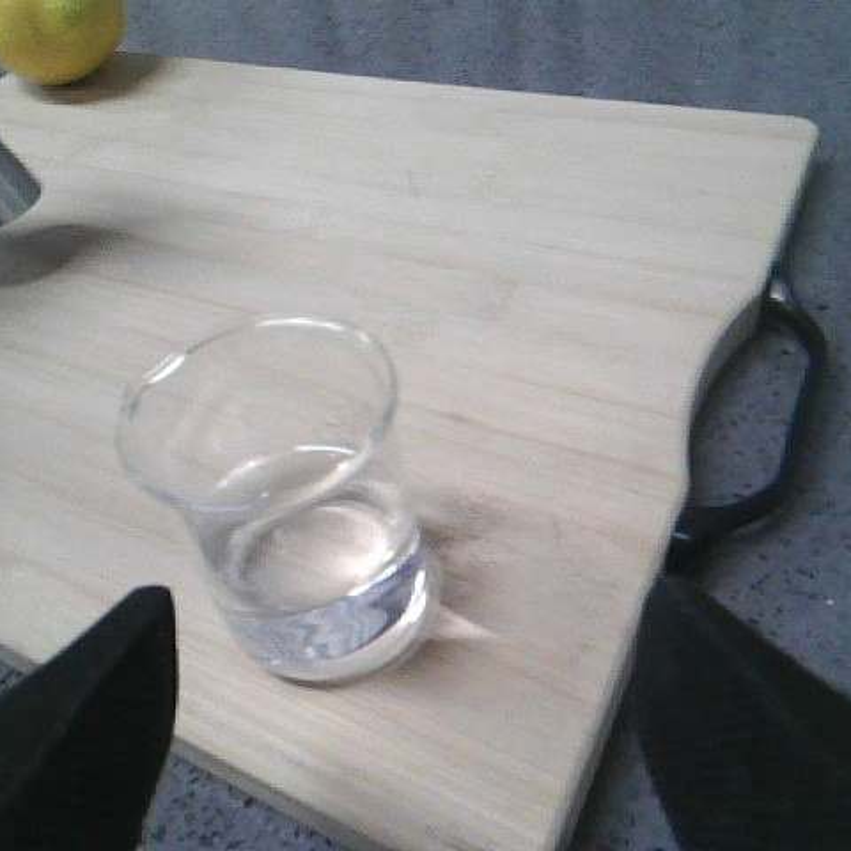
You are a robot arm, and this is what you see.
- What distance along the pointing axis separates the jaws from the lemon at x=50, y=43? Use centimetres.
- 30.7 centimetres ahead.
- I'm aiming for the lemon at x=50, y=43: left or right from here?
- Going by the photo, left.
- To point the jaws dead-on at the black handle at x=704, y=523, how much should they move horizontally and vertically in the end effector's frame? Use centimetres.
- Go 6.6 centimetres to the right and 2.4 centimetres down.
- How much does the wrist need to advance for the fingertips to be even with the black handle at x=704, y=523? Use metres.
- 0.076 metres forward.
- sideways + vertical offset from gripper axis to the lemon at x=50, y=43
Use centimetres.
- In the gripper frame, pointing the fingers straight at the lemon at x=50, y=43 calls for a shift of 15.2 centimetres to the left and 8.5 centimetres up.
